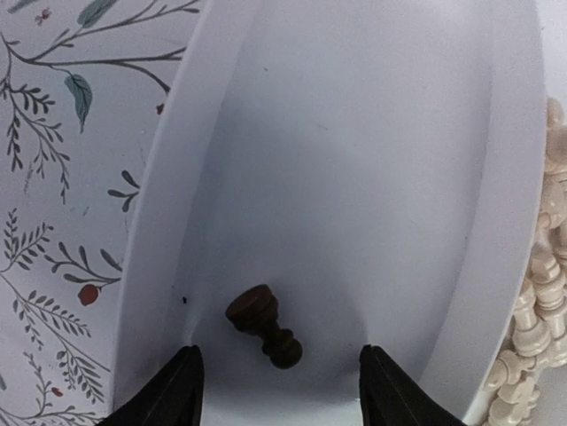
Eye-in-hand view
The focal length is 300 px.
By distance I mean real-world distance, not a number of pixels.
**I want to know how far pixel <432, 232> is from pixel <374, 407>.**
about 6.3cm

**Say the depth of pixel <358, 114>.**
about 9.6cm

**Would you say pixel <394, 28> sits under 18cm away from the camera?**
yes

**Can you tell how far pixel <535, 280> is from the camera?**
about 9.0cm

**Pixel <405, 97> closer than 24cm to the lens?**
yes

